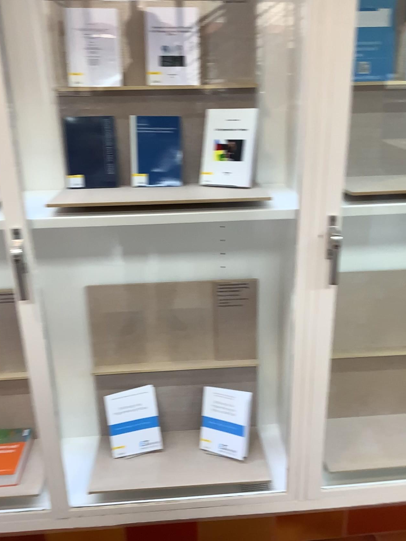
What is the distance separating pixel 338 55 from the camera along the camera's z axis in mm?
1411

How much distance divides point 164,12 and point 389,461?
1645mm

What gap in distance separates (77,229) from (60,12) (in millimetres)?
643

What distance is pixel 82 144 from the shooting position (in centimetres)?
155

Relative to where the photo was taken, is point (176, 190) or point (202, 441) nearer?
point (176, 190)

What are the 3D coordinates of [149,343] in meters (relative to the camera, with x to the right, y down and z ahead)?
(-0.19, 0.26, 1.86)

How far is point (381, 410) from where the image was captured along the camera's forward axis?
201 centimetres

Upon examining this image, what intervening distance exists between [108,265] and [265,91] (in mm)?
770

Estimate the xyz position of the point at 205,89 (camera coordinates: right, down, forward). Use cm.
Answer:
(1, -54, 154)

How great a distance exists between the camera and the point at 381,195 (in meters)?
1.54

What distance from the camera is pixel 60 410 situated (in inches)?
75.2

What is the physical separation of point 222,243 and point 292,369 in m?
0.50

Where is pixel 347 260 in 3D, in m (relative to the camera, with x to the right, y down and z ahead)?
(0.53, -0.04, 1.86)

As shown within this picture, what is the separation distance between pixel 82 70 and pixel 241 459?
1.39 meters

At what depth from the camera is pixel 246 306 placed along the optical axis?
1.83 m

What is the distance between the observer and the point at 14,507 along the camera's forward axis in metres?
1.71

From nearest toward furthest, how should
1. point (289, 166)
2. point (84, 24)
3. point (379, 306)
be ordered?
1. point (289, 166)
2. point (84, 24)
3. point (379, 306)

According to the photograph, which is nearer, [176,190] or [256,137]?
[176,190]

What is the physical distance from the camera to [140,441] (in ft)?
6.16

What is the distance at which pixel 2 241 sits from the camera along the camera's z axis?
1.51m

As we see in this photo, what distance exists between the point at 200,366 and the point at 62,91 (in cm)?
105

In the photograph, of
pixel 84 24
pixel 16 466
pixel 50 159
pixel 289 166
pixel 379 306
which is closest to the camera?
pixel 289 166
